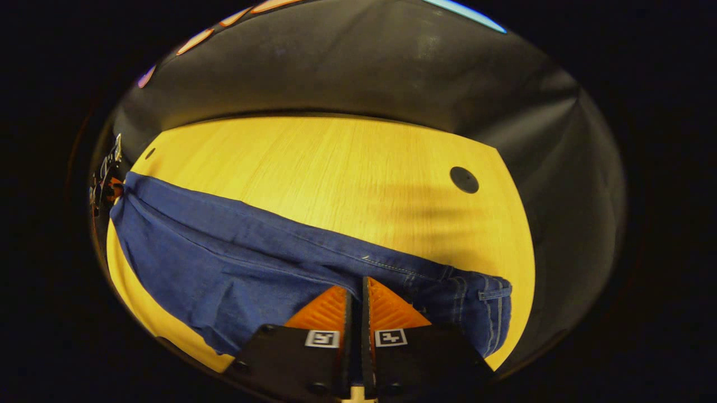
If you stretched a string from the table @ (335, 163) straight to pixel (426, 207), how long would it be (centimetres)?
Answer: 15.3 cm
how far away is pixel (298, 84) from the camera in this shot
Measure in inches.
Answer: 9.0 in
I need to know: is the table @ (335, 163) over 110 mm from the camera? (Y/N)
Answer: Y
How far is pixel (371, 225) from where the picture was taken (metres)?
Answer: 0.216 m
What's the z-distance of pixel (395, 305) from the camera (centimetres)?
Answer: 9.7 cm
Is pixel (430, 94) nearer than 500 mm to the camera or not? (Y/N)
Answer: Y
